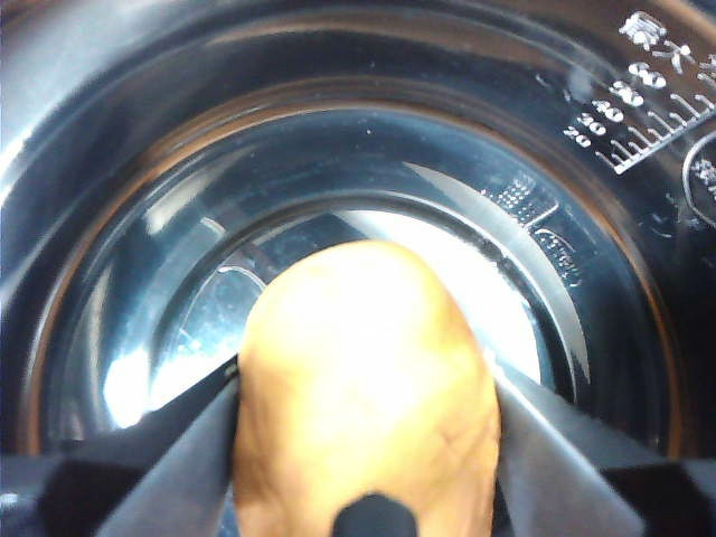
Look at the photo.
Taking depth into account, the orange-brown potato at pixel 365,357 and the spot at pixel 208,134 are 8.6 centimeters apart.
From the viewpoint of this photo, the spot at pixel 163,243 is 16.1 centimeters away.
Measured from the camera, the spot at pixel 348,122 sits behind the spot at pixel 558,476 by 5.5 centimeters.
